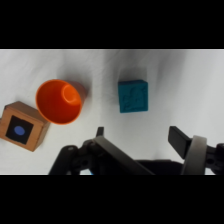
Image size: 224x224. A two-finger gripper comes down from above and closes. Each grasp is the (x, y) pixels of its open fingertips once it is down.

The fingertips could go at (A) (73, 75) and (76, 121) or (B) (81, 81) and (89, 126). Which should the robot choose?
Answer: A

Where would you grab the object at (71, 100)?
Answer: [[62, 77], [83, 112]]

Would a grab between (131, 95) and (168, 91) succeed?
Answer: No

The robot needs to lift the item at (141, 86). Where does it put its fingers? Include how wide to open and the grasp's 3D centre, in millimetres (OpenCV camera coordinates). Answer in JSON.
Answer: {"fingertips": [[113, 97], [149, 93]], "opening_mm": 77, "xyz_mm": [40, -37, 257]}

